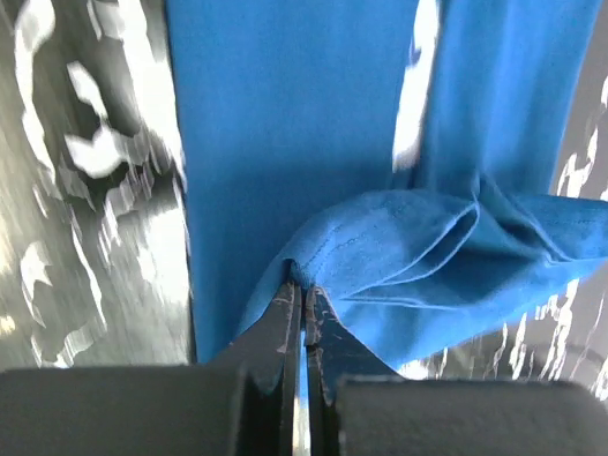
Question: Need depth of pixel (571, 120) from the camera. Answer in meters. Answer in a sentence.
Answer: Pixel (571, 120) sits about 0.265 metres away.

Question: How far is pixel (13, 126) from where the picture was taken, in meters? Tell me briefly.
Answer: Estimated at 0.144 metres.

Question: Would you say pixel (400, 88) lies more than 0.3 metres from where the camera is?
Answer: no

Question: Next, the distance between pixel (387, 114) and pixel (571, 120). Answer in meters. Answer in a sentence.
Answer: It comes to 0.139 metres.

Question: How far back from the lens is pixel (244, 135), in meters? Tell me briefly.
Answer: Roughly 0.175 metres.

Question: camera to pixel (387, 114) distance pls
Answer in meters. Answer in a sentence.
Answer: That's 0.200 metres.

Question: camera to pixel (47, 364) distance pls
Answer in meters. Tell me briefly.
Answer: Around 0.179 metres.

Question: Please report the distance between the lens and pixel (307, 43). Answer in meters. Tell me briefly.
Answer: 0.172 metres.

